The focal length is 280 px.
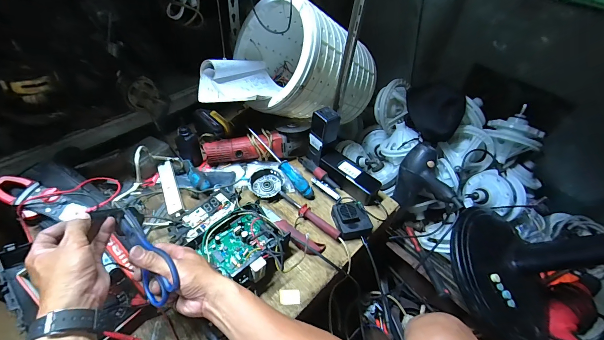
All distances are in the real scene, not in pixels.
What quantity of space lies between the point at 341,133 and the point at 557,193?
0.851 metres

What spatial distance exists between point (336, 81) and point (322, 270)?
0.449 meters

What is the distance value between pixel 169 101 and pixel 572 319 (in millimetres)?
1098

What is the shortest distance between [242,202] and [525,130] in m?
0.746

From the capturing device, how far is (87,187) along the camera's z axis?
22.70 inches

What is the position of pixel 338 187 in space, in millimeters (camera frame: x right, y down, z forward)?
(93, 45, 718)

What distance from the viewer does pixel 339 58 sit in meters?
0.687

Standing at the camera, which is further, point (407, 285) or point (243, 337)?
point (407, 285)

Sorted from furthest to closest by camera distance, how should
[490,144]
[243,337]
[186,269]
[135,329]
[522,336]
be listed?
[490,144]
[522,336]
[135,329]
[186,269]
[243,337]

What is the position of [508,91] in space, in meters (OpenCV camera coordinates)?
(0.687, -0.260, 0.947)

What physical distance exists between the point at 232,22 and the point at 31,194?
619 mm

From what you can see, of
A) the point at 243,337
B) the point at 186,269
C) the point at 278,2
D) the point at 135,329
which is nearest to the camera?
the point at 243,337

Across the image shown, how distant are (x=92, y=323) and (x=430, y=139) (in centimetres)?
82.1

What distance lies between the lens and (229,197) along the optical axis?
0.677m

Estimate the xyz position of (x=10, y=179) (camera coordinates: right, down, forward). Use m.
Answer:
(-0.536, 0.017, 0.524)

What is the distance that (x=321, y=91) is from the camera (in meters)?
0.702

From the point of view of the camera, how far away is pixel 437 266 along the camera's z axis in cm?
75.1

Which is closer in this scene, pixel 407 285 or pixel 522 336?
pixel 522 336

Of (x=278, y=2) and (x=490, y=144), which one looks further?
(x=490, y=144)

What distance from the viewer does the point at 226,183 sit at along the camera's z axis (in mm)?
701

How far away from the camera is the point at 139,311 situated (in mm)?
491

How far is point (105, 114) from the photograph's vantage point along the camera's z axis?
69.3cm

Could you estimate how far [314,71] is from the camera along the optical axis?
0.647 m
